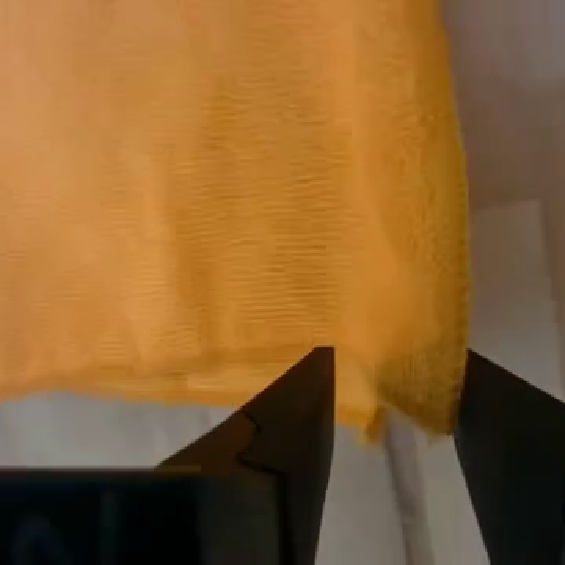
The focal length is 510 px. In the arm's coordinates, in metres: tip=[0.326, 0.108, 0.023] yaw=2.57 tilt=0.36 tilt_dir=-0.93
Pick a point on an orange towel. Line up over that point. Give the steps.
Orange towel: at (174, 162)
Spot straight below the gripper: (431, 335)
Error right in the image ≈ -0.072 m
Error up in the image ≈ 0.046 m
Image right, in the arm's axes = (cos(yaw), sin(yaw)) = (cos(2.57), sin(2.57)) = (-0.841, 0.541)
Image up, in the arm's axes = (-sin(yaw), cos(yaw)) = (-0.541, -0.841)
Move = error right × image right + error up × image up = -0.072 × (-0.841, 0.541) + 0.046 × (-0.541, -0.841) = (0.036, -0.078) m
New position = tip + move = (0.326, 0.108) + (0.036, -0.078) = (0.362, 0.030) m
Distance to move = √(0.036² + (-0.078)²) = 0.086 m
Lined up before the move (within 0.02 m)? 0.086 ≥ 0.02, so no
